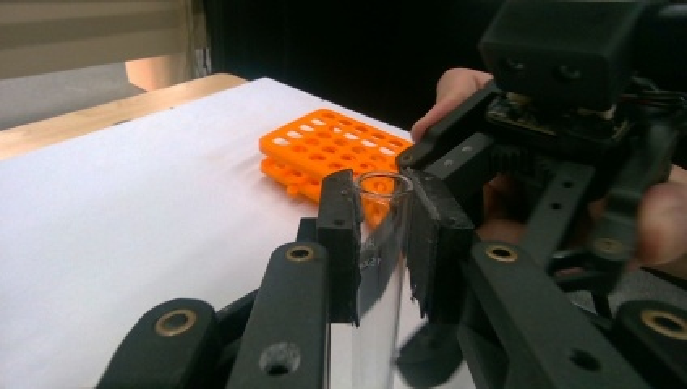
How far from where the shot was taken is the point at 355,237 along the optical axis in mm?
82

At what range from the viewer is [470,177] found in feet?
0.458

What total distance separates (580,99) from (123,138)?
1.454 feet

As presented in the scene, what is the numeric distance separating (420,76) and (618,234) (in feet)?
3.484

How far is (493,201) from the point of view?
0.562ft

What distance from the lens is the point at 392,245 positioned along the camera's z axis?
0.091m

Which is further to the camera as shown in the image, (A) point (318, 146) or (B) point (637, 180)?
(A) point (318, 146)

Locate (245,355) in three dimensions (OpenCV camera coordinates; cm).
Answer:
(-1.4, 2.3, 5.0)

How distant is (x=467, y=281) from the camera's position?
0.077 meters

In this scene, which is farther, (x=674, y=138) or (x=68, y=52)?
(x=68, y=52)

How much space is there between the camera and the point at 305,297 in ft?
0.204

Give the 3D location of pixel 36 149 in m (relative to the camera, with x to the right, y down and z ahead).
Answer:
(-0.349, -0.051, 0.396)

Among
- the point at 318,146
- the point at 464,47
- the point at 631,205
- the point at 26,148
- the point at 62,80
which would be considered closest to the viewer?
the point at 631,205

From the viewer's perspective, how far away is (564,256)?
0.348 feet

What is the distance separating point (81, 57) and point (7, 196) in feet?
4.763

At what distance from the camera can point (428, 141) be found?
15.1 centimetres

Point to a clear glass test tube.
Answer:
(381,250)

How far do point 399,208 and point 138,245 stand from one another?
0.887ft
